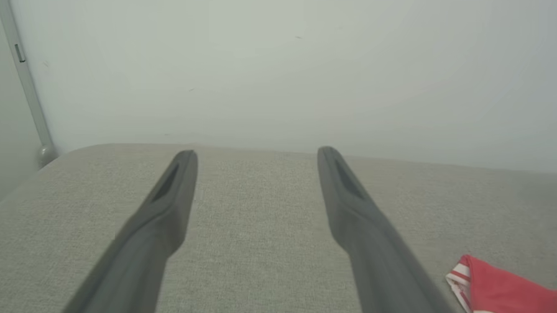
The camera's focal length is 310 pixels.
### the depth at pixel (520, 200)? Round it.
0.42 m

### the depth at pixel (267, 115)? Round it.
0.64 m

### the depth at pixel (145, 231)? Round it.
0.07 m

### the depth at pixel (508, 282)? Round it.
0.27 m

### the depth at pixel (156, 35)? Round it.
0.57 m

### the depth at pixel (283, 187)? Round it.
0.41 m

